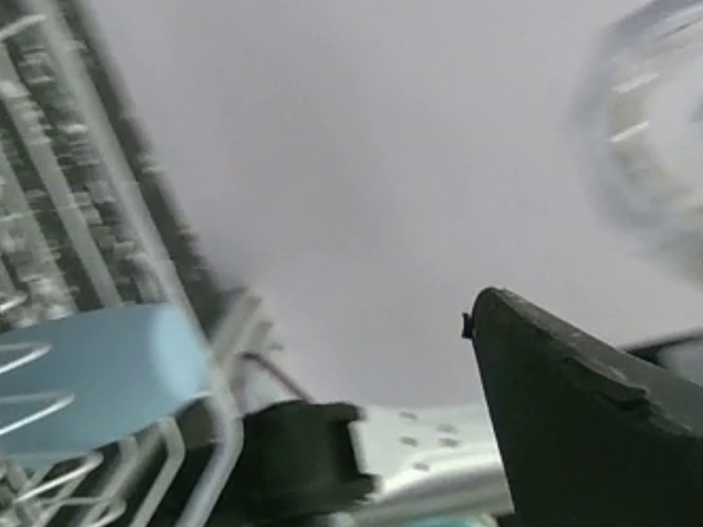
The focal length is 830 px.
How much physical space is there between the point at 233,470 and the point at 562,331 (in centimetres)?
46.4

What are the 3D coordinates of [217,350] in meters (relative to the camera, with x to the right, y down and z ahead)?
(-0.125, 0.080, 0.764)

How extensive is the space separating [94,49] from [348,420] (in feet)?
1.316

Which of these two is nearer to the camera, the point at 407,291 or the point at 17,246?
the point at 17,246

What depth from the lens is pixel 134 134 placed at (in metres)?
0.739

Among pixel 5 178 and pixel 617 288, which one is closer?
pixel 5 178

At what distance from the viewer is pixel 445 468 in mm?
584

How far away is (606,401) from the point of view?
10.3 centimetres

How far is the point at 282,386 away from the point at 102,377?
48.0 centimetres

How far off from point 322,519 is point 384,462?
0.181ft

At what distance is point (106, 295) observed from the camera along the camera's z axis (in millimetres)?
614

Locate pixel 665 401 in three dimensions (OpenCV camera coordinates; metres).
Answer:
(0.035, 0.015, 0.099)

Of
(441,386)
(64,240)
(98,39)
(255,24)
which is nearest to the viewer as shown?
(64,240)

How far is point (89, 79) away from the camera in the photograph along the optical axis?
688 mm

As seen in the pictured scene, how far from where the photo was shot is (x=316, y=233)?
85.4 centimetres

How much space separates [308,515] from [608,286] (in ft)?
1.356

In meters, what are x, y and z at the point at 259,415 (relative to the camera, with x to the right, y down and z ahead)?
(-0.063, 0.102, 0.564)

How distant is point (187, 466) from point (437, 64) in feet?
1.422

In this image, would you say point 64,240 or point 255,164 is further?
point 255,164

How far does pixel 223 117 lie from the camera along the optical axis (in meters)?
0.820

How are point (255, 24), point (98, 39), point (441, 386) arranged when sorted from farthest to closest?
point (441, 386) → point (255, 24) → point (98, 39)

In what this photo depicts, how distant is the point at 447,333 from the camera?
87.0cm

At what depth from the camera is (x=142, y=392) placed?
0.408 meters
